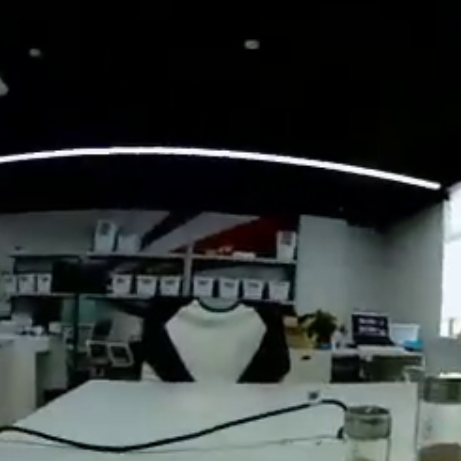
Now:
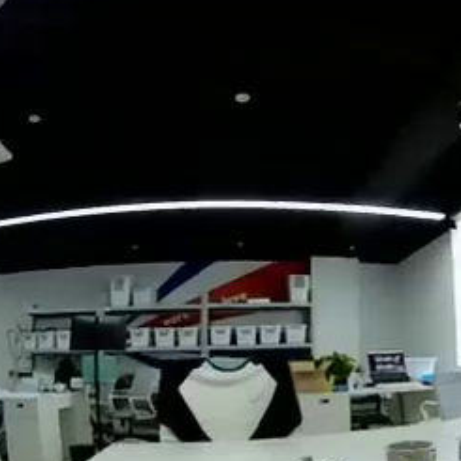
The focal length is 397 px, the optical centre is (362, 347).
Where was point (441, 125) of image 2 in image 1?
[447, 97]
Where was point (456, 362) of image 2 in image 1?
[439, 331]
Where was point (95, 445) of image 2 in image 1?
[70, 387]
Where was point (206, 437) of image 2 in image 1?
[190, 378]
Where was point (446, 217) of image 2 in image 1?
[441, 187]
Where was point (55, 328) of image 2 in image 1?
[36, 271]
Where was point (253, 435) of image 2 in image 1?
[240, 379]
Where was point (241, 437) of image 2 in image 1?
[228, 380]
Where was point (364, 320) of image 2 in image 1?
[348, 282]
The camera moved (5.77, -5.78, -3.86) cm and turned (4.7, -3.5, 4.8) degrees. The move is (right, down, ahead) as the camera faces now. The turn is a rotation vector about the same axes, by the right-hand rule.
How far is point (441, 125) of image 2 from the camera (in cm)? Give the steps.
In image 1: (447, 97)
Lens distortion: too large to triangulate
Depth by eye ≈ 286.8 cm
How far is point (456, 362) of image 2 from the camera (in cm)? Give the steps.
In image 1: (439, 331)
Lens distortion: small
With the camera's turn undone = (439, 331) rotated by (-4.7, 3.5, -4.8) degrees = (464, 356)
Parallax in x = 464 − 456 = 8 px, too small to triangulate
Depth by eye ≈ 459.5 cm
